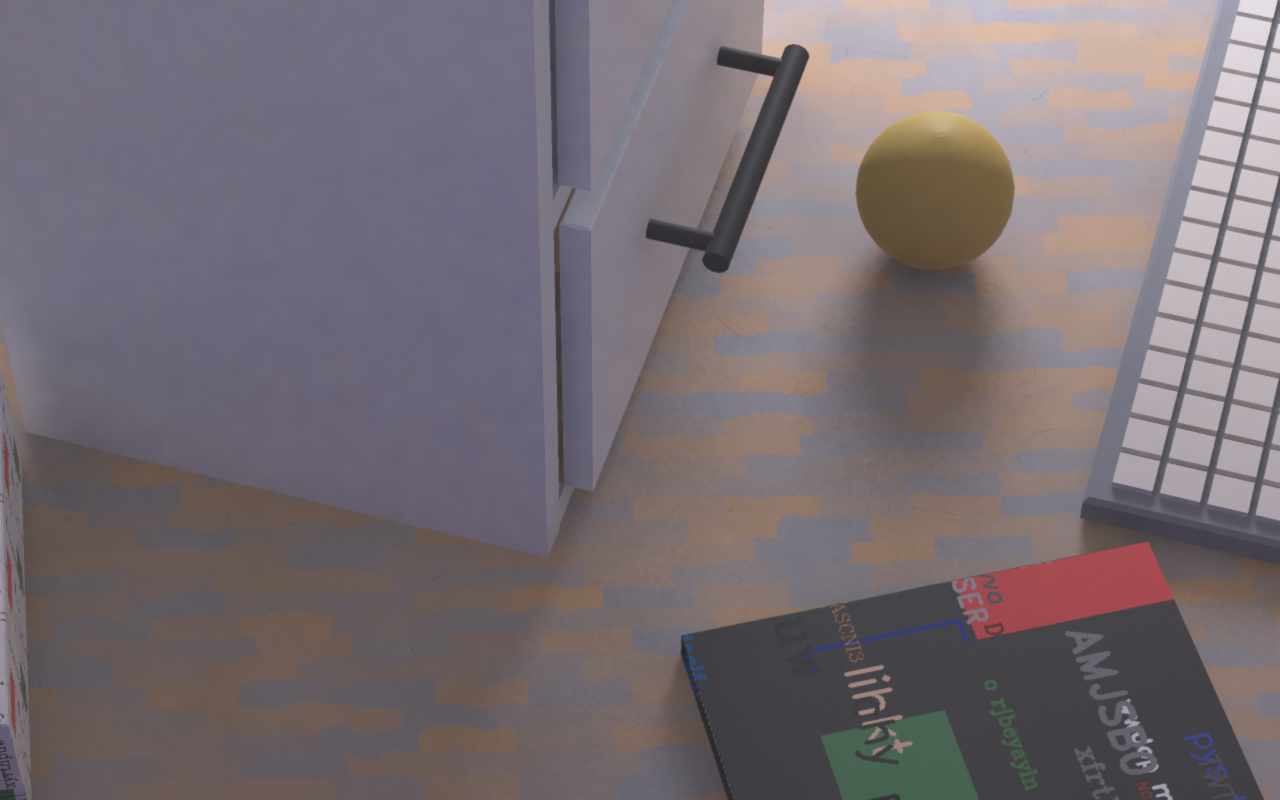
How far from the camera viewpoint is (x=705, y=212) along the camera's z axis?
1406 mm

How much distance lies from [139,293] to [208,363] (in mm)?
40

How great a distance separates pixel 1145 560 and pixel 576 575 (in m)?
0.222

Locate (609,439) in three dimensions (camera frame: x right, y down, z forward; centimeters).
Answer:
(-1.2, 1.6, 129.1)

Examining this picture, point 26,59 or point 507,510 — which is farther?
point 507,510

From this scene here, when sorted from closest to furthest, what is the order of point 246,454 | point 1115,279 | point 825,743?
point 825,743
point 246,454
point 1115,279

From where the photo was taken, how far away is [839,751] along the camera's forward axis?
1.209 m

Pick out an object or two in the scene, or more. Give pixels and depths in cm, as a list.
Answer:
- ball (935, 190): 133.6 cm

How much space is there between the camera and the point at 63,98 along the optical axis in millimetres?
1163

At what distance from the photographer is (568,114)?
1128 millimetres

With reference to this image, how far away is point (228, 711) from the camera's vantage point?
4.051 feet

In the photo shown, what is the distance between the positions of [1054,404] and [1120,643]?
5.19 inches

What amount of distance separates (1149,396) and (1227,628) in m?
0.107

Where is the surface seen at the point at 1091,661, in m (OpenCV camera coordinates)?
(0.171, 0.099, 1.236)

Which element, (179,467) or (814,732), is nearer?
(814,732)

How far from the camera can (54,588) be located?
1272mm

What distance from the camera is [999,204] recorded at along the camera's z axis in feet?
4.422

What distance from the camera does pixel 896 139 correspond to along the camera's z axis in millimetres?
1349
